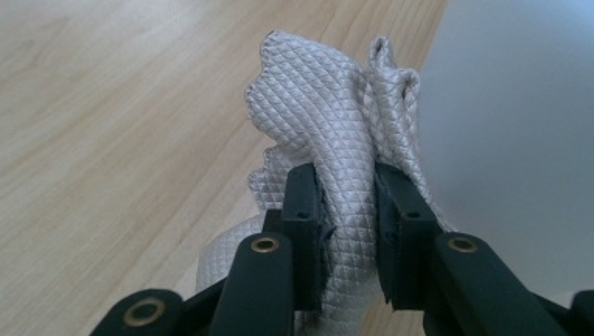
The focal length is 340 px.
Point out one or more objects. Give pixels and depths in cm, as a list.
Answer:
- cloth (322, 133): 8.8 cm

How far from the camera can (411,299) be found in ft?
0.232

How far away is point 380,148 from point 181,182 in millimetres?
110

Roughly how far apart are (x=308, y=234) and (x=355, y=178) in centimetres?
2.2

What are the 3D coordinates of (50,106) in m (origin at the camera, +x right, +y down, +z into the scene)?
(-0.137, -0.034, 0.192)

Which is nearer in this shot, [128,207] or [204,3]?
[128,207]

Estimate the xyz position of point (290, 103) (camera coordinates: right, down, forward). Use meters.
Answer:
(-0.002, -0.017, 0.091)

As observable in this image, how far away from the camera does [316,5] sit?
0.222m

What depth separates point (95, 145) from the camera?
0.179 metres

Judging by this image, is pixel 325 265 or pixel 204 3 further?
pixel 204 3

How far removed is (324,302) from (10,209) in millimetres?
166

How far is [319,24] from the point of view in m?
0.214

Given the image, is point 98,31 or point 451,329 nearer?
point 451,329

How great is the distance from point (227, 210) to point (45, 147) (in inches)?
4.13

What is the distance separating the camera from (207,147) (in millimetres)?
176

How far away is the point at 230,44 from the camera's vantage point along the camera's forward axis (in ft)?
0.684

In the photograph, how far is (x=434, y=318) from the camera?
0.066m

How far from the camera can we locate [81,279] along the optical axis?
14.9 cm
